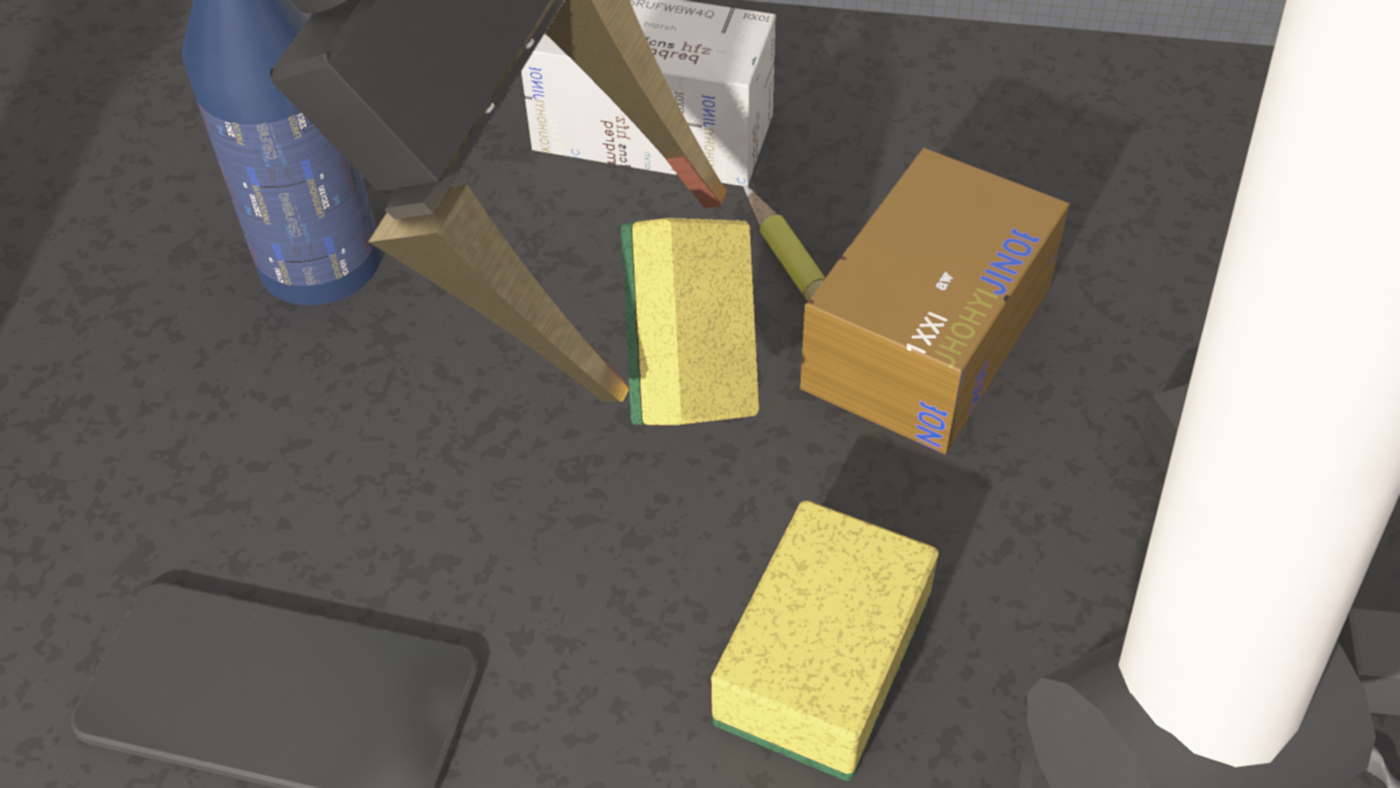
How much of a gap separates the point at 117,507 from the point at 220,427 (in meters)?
0.06

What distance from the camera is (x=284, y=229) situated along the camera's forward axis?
74.8cm

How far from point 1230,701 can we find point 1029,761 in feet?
0.45

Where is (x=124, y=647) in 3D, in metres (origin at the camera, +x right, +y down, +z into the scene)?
(-0.249, 0.110, 0.658)

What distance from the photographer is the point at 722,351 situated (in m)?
0.66

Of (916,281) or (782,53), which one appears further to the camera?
(782,53)

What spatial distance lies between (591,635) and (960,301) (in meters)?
0.23

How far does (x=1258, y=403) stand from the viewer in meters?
0.38

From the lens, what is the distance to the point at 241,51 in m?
0.67

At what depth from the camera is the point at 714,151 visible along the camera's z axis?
82.6 centimetres

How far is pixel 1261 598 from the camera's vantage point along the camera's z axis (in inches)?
16.93

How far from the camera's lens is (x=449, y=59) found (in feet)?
1.77

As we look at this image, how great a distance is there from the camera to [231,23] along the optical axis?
666 mm

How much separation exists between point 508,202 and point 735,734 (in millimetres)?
340

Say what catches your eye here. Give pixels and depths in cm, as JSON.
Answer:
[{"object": "sponge", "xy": [689, 320], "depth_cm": 64.1}, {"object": "box", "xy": [931, 298], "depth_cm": 70.3}]

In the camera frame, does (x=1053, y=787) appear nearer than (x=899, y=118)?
Yes

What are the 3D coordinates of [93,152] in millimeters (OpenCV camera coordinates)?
(-345, -137, 867)

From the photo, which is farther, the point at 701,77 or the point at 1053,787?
the point at 701,77
